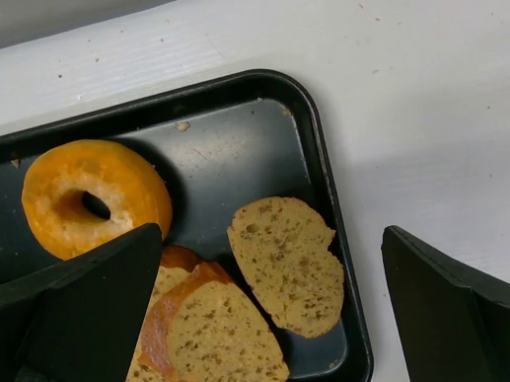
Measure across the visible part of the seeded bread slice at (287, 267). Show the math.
Real size ≈ 5.5 cm
Opposite edges: (250, 286), (326, 248)
Size in the image = √((326 - 250)² + (286 - 248)²) = 85 px
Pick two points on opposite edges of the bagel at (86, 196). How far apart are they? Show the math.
Real size ≈ 9.3 cm
Opposite edges: (23, 210), (162, 180)
Size in the image = √((162 - 23)² + (210 - 180)²) = 142 px
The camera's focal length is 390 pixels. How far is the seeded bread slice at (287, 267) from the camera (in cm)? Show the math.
Depth = focal length × real size / size in the image = 390 × 5.5 / 85 = 25.2 cm
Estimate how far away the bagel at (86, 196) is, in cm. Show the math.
Depth = focal length × real size / size in the image = 390 × 9.3 / 142 = 25.5 cm
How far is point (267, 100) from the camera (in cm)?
26.6
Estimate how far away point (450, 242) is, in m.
0.271
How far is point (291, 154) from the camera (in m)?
0.270
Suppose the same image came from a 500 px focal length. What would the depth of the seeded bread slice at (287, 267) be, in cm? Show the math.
Depth = focal length × real size / size in the image = 500 × 5.5 / 85 = 32.4 cm
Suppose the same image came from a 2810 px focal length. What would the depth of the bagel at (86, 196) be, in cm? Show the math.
Depth = focal length × real size / size in the image = 2810 × 9.3 / 142 = 184.0 cm
